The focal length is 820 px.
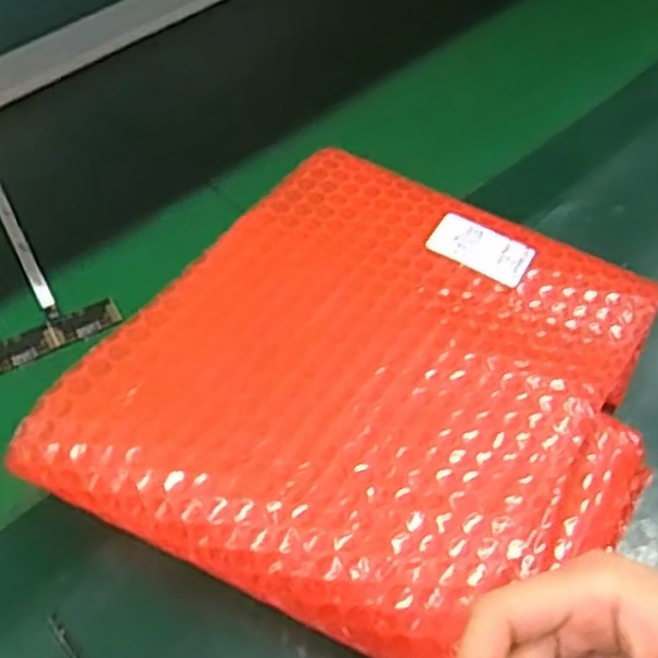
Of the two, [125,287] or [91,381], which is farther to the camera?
[125,287]

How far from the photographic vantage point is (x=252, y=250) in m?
0.41

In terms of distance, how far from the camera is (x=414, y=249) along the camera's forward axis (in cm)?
42.1

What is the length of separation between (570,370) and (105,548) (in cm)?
23.1

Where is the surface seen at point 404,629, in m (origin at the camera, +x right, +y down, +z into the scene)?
(0.029, 0.117, 0.309)

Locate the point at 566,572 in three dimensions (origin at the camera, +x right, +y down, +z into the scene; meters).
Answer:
(0.074, 0.076, 0.246)

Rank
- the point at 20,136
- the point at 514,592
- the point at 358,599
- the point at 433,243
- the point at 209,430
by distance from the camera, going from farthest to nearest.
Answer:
the point at 20,136 > the point at 433,243 > the point at 209,430 > the point at 358,599 > the point at 514,592

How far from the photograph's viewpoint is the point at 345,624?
316 millimetres

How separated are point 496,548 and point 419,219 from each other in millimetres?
187

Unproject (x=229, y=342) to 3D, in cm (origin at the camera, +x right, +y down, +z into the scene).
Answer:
(-4.4, 0.7, 37.6)

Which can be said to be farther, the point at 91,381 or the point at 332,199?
the point at 332,199

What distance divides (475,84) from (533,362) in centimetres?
39.7

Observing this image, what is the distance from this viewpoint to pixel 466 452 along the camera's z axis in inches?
13.75

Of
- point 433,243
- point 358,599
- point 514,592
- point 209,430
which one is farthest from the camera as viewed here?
point 433,243

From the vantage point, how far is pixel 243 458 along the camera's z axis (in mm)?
340

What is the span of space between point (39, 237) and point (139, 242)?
6.3 centimetres

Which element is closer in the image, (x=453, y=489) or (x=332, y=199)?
(x=453, y=489)

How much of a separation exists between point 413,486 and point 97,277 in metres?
0.26

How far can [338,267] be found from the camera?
1.337 ft

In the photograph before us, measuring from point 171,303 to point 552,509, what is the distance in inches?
7.68

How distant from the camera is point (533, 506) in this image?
0.34 meters

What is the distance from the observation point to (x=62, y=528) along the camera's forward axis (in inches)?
15.09

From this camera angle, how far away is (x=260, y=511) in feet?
1.06
